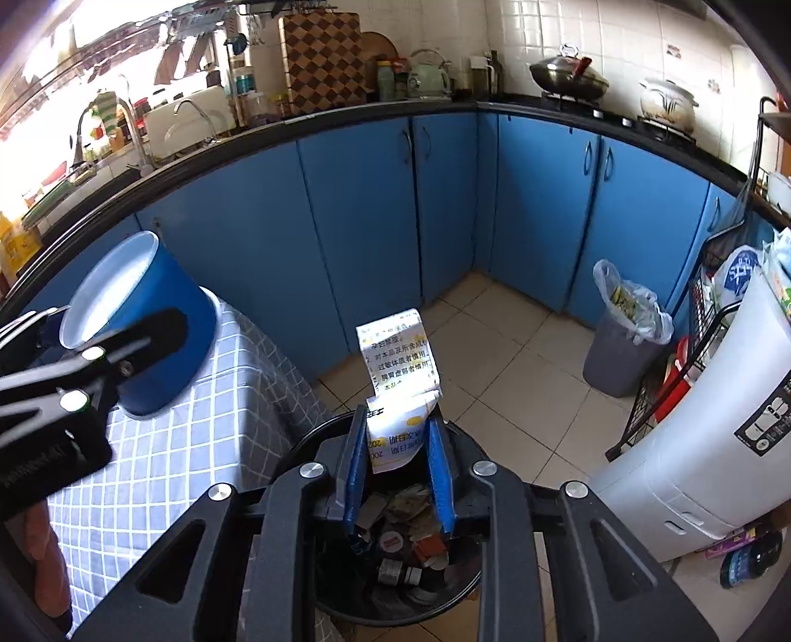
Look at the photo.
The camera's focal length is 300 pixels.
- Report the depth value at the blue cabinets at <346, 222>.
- Somewhere near 76.7 cm.
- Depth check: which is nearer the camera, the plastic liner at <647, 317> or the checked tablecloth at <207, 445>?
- The nearer one is the checked tablecloth.
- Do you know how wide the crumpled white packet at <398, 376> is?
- Around 2.7 cm, I'd say.
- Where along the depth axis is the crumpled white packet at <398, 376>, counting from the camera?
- Roughly 13.1 cm.
